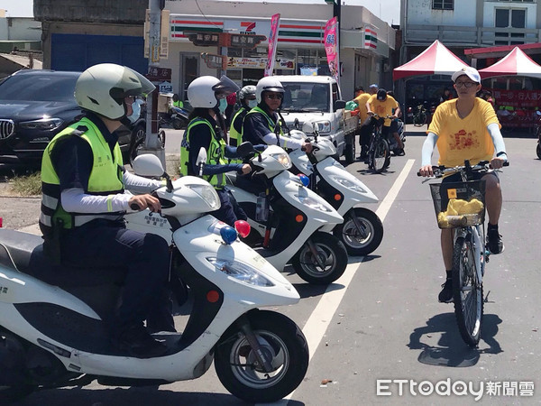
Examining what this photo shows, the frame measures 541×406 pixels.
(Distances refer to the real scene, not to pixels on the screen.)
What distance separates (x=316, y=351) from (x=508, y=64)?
30.1 metres

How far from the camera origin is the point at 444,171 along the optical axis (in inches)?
253

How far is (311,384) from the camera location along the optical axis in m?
5.25

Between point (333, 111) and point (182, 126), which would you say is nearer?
point (333, 111)

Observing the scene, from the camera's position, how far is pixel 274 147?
7.57 metres

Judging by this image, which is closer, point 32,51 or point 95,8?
point 95,8

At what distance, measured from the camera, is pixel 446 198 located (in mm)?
6027

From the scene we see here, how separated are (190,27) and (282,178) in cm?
3251

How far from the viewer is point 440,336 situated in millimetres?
6219

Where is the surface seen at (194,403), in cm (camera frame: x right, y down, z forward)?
(-43, 113, 495)

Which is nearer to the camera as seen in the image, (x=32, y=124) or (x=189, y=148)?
(x=189, y=148)

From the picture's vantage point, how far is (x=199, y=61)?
39.6m

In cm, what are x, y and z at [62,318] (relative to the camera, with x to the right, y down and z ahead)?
(-111, 61, 468)

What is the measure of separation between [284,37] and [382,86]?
1392cm

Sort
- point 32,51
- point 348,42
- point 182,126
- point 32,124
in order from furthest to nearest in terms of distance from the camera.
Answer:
1. point 32,51
2. point 348,42
3. point 182,126
4. point 32,124

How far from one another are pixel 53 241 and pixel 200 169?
1.88m

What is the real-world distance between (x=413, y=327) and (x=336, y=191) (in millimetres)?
2629

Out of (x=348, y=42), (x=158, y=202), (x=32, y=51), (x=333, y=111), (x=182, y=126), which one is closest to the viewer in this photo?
(x=158, y=202)

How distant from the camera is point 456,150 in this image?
680 centimetres

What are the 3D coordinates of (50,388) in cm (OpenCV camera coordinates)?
(-121, 102, 486)

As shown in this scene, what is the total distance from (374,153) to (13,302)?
45.1ft

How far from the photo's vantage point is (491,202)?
6.70 metres

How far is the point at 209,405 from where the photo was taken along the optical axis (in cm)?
491
